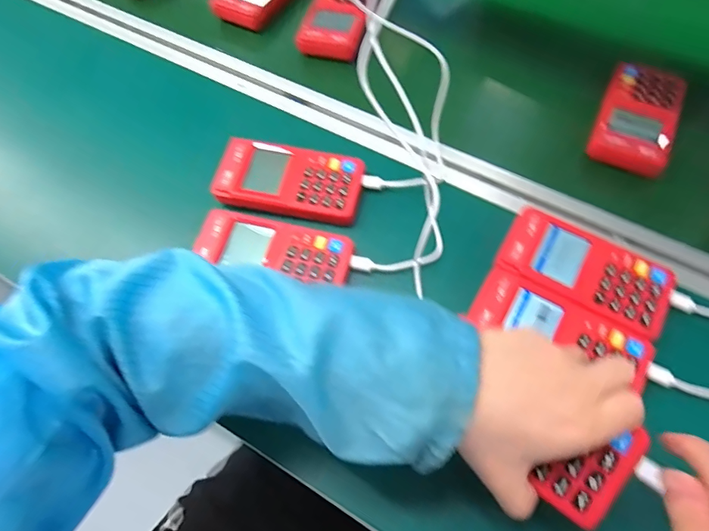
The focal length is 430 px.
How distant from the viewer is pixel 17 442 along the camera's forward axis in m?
0.181

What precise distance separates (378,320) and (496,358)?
7.0 cm

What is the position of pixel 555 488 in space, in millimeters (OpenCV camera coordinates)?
(122, 135, 254)

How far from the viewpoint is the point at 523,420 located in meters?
0.230

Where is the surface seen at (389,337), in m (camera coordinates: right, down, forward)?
(0.018, 0.038, 0.222)

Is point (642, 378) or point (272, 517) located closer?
point (642, 378)

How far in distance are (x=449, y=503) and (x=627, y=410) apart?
140 mm

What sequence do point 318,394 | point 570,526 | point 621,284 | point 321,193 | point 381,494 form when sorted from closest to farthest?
1. point 318,394
2. point 570,526
3. point 381,494
4. point 621,284
5. point 321,193

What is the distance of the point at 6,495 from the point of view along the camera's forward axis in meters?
0.173

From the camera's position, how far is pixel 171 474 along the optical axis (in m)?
0.564

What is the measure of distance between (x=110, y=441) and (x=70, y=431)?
3.2cm

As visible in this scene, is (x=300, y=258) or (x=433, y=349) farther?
(x=300, y=258)

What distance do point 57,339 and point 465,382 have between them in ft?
0.649

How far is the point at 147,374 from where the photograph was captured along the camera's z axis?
22.4 cm

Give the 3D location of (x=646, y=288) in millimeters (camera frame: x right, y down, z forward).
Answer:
(239, 19, 347)

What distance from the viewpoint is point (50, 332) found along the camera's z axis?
200 millimetres

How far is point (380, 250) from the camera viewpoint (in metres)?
0.417

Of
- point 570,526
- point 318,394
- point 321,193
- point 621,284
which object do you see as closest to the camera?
point 318,394

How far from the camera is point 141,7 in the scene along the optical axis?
0.634 metres

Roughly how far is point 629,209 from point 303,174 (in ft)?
2.601

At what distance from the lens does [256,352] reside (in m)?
0.211

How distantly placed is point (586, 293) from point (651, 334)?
0.056m

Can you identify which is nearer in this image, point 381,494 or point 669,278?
point 381,494
